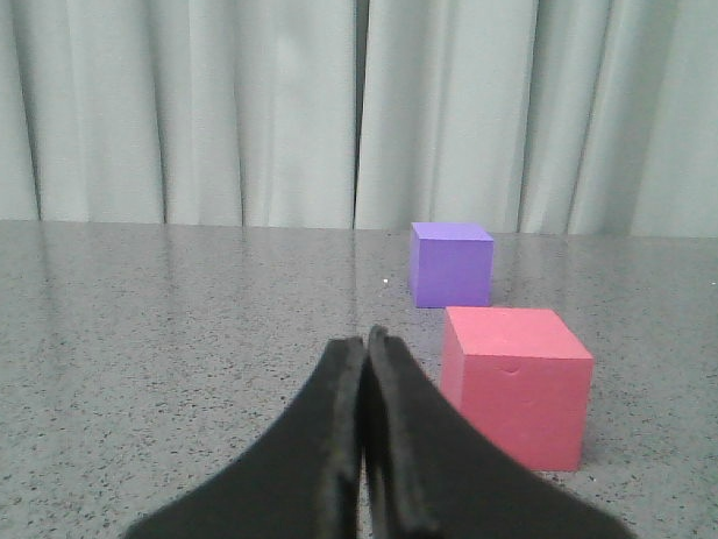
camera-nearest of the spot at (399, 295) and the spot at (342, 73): the spot at (399, 295)
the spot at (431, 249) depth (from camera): 47 cm
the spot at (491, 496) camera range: 6 cm
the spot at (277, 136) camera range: 71 cm
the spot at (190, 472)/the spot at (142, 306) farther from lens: the spot at (142, 306)
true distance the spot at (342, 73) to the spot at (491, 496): 67 cm
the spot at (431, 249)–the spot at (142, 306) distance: 25 cm
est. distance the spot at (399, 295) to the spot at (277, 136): 30 cm
